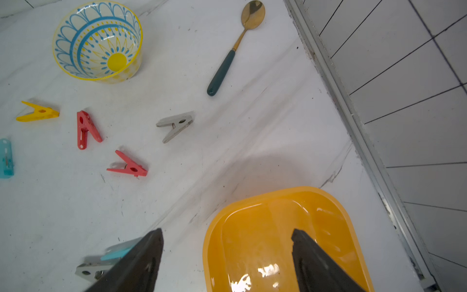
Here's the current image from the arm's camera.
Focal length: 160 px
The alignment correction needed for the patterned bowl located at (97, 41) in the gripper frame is 21.3 cm left and 11.2 cm up.
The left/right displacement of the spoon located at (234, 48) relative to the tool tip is 0.9 cm right.
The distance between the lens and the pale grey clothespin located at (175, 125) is 25.1 cm.
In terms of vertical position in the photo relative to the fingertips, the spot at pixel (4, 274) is further down.
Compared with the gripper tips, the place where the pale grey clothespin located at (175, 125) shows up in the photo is higher.
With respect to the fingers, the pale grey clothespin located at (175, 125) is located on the left.
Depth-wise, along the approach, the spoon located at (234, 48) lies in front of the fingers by 26.8 cm.
